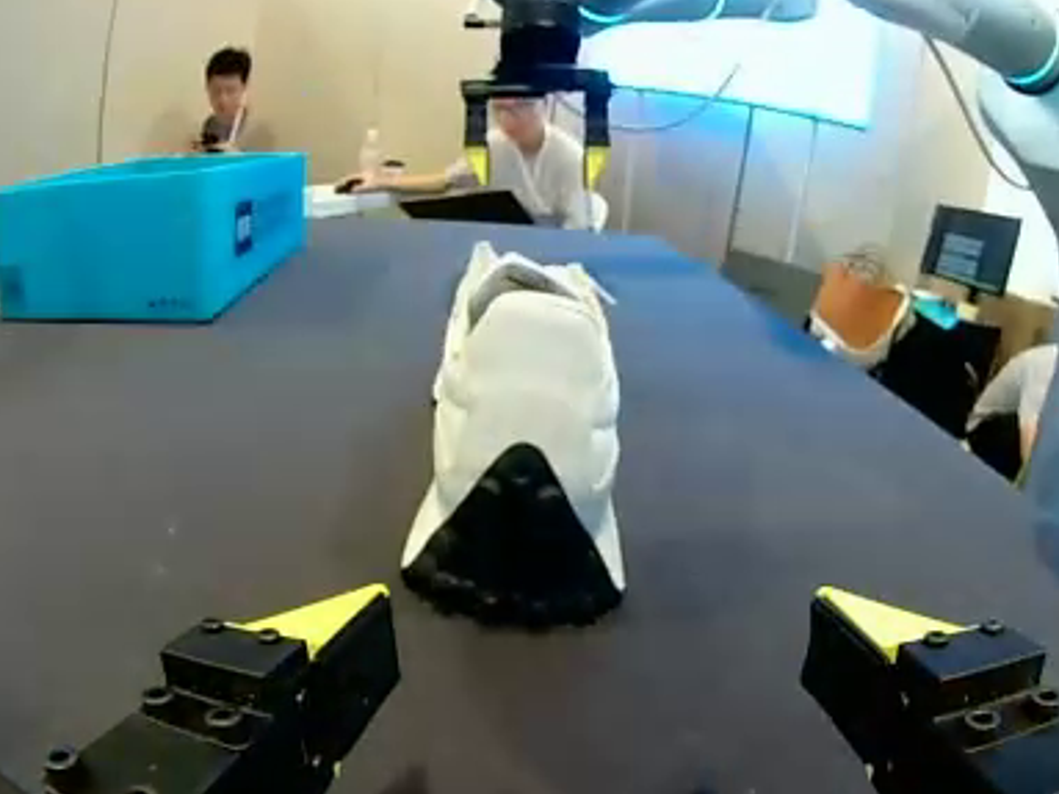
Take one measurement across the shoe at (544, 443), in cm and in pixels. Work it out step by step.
Actual size ≈ 6.8 cm
Edge pixels: (436, 424), (618, 457)
Size in the image = √((618 - 436)² + (457 - 424)²) = 185 px
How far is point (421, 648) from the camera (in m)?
0.192
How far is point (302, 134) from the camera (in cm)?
221.7
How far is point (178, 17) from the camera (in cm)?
161.8
